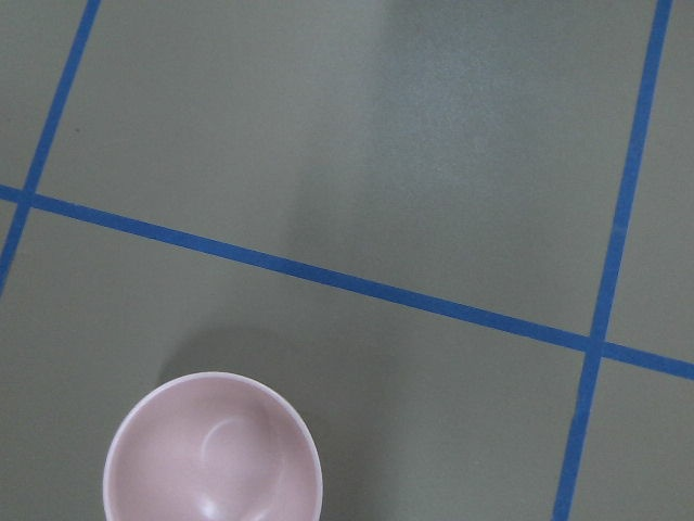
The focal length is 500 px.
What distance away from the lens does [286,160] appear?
35.0 centimetres

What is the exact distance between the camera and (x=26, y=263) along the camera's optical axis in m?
0.351

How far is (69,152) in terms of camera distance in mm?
359

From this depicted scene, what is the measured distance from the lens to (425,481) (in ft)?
1.051

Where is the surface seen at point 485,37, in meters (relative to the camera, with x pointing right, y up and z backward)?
(0.097, 0.156, -0.353)

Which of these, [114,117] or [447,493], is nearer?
[447,493]

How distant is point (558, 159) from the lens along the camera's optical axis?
0.340 meters

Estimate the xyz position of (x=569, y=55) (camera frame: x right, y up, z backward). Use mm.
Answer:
(155, 141, -348)

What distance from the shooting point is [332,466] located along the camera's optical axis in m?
0.325

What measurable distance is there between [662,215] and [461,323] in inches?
5.97

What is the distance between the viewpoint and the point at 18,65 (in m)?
0.369

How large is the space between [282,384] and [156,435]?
0.082m

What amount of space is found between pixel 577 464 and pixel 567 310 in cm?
9.7

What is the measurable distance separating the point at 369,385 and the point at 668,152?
0.255 meters

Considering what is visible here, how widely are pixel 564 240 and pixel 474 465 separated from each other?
0.519ft

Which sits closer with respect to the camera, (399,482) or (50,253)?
(399,482)

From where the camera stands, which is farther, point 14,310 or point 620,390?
point 14,310

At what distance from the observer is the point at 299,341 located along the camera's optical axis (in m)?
0.336

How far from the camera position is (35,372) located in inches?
13.47

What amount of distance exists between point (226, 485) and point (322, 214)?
0.188 m

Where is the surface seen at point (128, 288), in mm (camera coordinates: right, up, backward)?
(-151, -20, -346)
